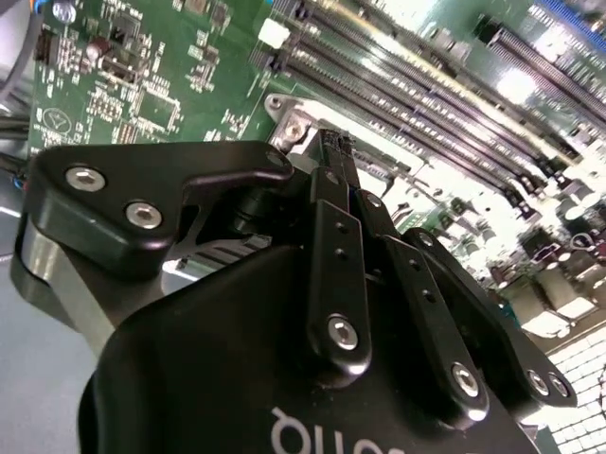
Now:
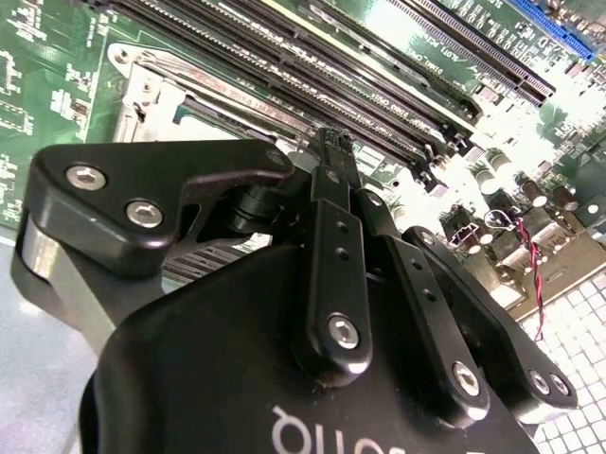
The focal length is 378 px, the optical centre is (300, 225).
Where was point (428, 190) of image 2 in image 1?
[526, 217]
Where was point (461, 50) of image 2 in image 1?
[565, 101]
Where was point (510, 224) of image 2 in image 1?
[591, 245]
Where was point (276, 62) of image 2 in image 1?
[409, 111]
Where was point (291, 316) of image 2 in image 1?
on the gripper
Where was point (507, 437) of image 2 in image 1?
on the gripper
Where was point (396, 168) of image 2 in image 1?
[491, 196]
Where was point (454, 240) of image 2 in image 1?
[536, 258]
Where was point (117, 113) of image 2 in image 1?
hidden
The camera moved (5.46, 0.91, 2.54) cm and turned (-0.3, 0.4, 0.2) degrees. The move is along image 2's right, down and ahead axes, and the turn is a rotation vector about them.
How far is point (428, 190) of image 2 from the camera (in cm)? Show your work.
Match in image 1: (526, 217)
Lens distortion: small
Without the rotation = (526, 217) rotated by (0.3, -0.4, -0.2) degrees = (522, 214)
Disparity in x = 522 - 428 = 94 px
Pixels from centre = 522 - 300 = 222 px
Depth = (focal length * move right - pixels from centre * move ahead) / disparity = (378 * 5.46 - 222 * 2.54) / 94 = (2063.88 - 563.88) / 94 = 1500 / 94 = 16.0 cm
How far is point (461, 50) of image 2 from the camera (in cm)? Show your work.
Match in image 1: (565, 101)
Lens distortion: small
Without the rotation = (565, 101) rotated by (0.3, -0.4, -0.2) degrees = (561, 98)
Disparity in x = 561 - 461 = 100 px
Pixels from centre = 561 - 300 = 261 px
Depth = (focal length * move right - pixels from centre * move ahead) / disparity = (378 * 5.46 - 261 * 2.54) / 100 = (2063.88 - 662.94) / 100 = 1400.94 / 100 = 14.0 cm
